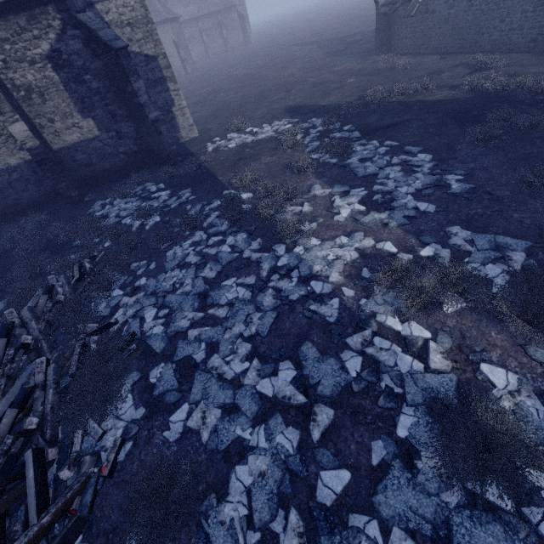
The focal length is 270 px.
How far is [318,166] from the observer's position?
9.86 m

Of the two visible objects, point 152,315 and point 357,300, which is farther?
point 152,315

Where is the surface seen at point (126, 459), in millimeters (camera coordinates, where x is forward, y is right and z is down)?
(4320, -2315, 2977)

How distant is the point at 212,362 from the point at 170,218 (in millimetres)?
6513

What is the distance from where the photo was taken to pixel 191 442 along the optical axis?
4.27m

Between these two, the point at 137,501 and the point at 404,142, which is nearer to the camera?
the point at 137,501

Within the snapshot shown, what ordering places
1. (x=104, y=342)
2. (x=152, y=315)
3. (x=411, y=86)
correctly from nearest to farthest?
(x=104, y=342) → (x=152, y=315) → (x=411, y=86)

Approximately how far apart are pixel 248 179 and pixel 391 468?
9006mm

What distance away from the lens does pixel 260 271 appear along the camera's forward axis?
6590 mm

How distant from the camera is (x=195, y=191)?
1103 cm

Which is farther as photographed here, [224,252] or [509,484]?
[224,252]

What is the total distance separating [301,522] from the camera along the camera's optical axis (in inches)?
128

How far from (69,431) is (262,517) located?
3680 mm

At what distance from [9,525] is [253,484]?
3.46 m

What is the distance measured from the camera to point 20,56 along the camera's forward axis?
10.7m

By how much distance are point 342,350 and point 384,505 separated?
2076mm

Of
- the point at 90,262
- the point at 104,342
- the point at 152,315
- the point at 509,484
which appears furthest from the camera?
the point at 90,262

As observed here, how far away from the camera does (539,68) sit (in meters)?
11.7

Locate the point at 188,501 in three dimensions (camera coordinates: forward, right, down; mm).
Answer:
(3734, -1149, 3157)

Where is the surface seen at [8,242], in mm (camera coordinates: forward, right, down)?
(11664, -11318, -1258)

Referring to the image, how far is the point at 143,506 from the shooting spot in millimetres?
3604

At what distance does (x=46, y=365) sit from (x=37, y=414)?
38.0 inches

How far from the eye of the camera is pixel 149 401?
16.2 ft
